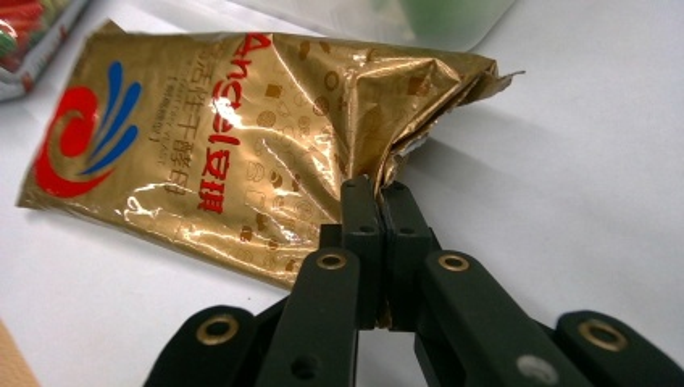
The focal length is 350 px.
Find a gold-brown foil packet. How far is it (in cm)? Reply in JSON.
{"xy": [215, 129], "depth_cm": 11.8}
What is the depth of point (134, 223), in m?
0.124
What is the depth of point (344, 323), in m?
0.056
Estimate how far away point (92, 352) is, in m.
0.120
